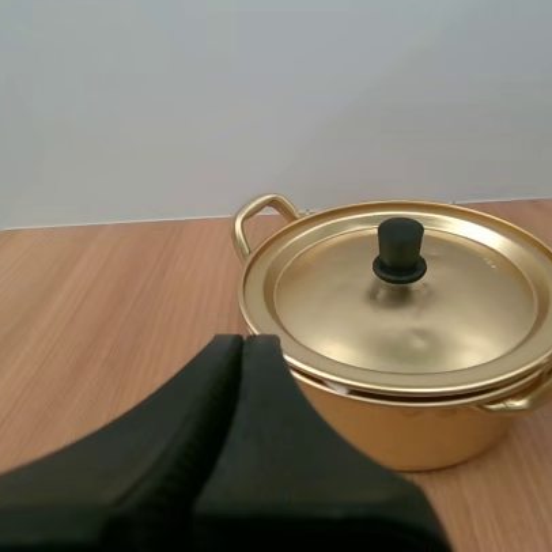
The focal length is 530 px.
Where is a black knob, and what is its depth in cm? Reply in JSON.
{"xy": [400, 250], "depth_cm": 25.8}
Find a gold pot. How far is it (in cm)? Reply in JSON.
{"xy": [428, 422], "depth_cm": 22.0}
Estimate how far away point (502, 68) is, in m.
0.439
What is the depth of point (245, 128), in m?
0.468
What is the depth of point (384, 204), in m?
0.340
